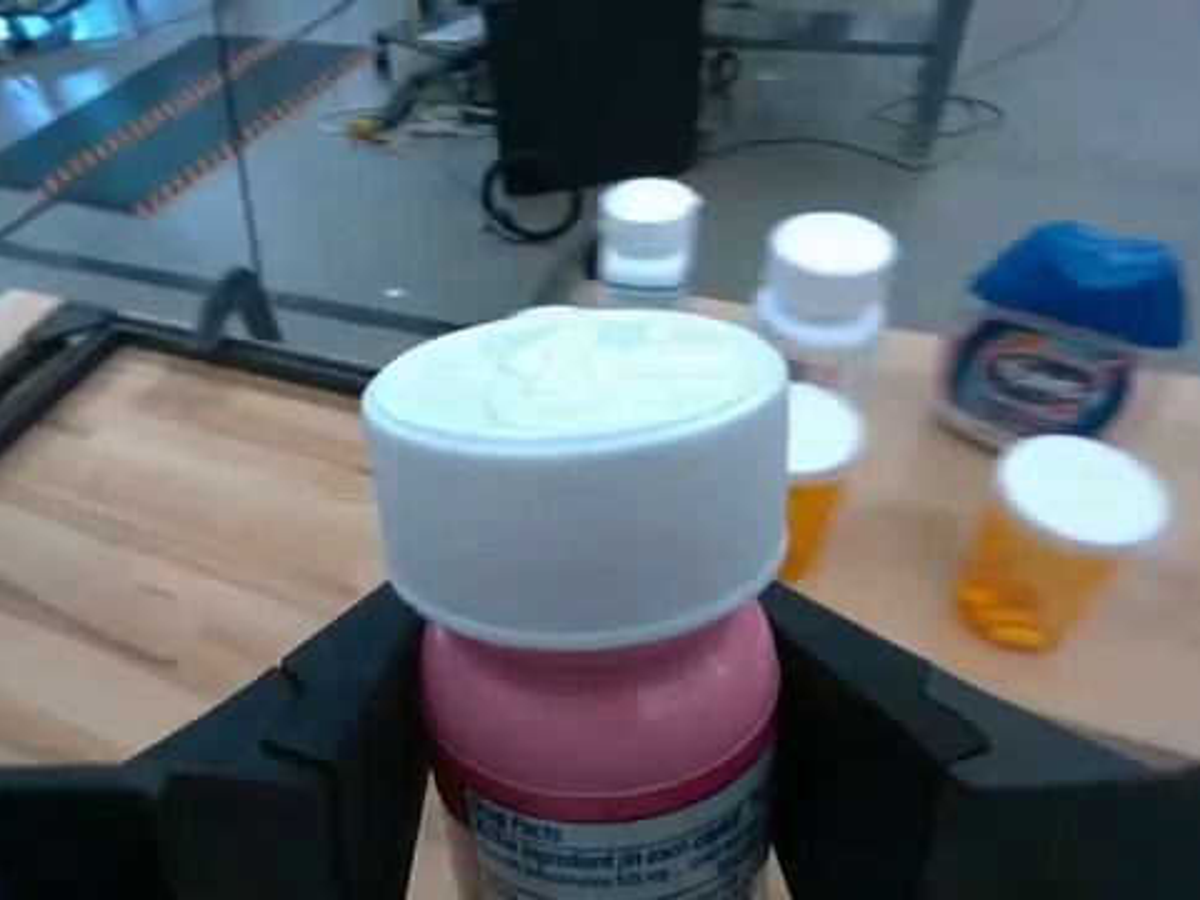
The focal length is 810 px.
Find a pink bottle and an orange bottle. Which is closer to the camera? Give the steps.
Pink bottle: at (598, 688), depth ≈ 7.1 cm
Orange bottle: at (1051, 541), depth ≈ 24.1 cm
Depths: 7.1 < 24.1
Answer: pink bottle
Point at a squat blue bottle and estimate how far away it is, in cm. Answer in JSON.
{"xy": [1058, 316], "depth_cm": 28.9}
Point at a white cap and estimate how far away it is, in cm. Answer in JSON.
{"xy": [576, 488], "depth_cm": 6.3}
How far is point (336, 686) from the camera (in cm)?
7.0
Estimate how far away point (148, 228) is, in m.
2.745
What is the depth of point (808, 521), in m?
0.291
